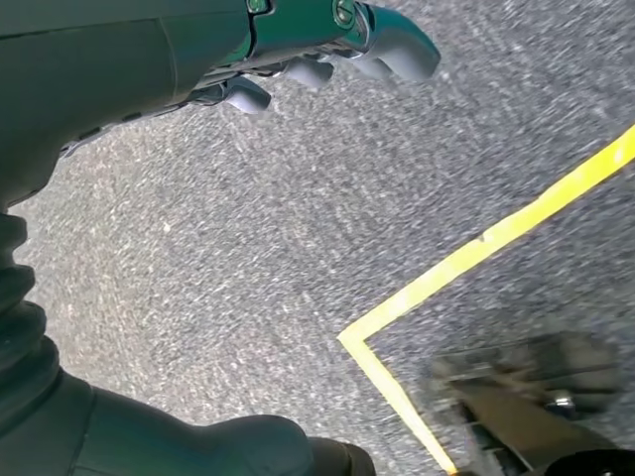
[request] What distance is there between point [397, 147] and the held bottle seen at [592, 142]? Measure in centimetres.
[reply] I can't see the held bottle here.
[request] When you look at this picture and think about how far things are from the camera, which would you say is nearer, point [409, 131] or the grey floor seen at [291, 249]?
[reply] That would be point [409, 131].
